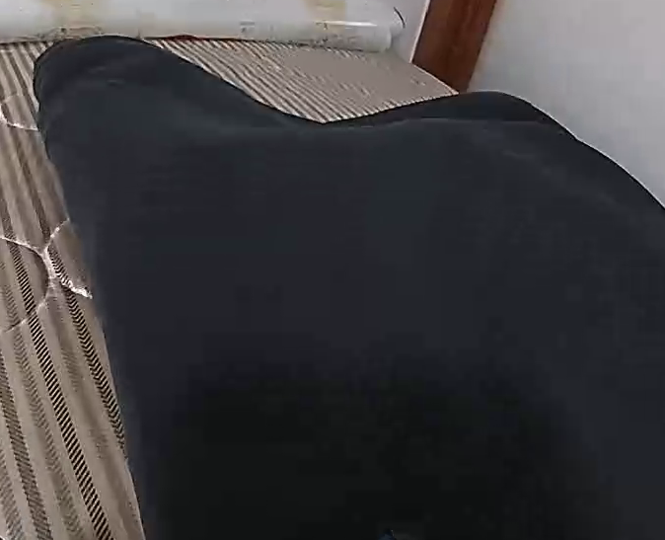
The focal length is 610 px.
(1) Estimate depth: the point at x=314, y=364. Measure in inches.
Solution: 5.5 inches.
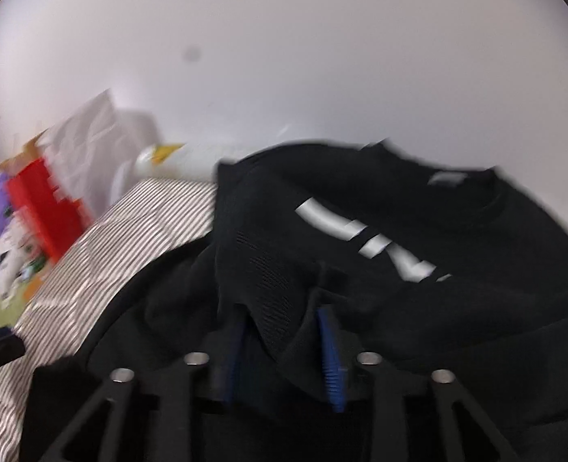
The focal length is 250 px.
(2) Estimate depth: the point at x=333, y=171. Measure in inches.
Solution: 8.0 inches.
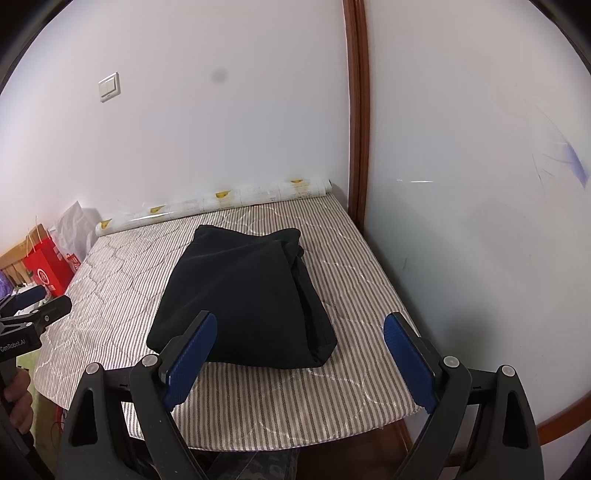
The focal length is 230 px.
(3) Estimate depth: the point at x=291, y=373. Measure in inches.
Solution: 11.6 inches.
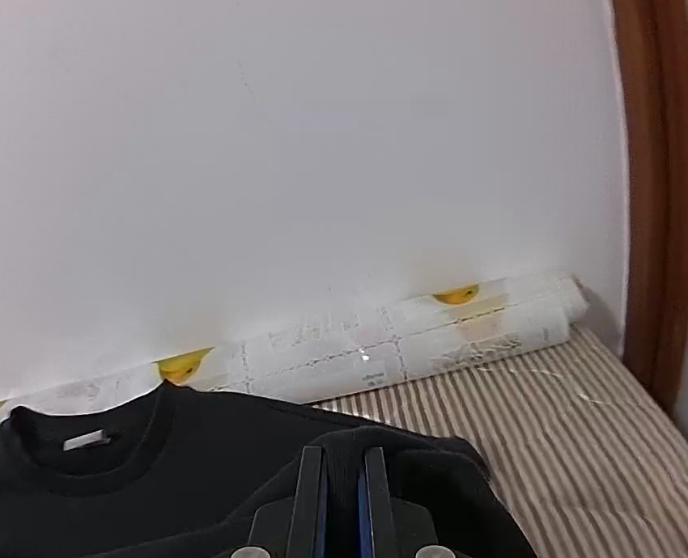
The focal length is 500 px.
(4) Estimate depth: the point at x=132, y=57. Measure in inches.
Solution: 13.3 inches.
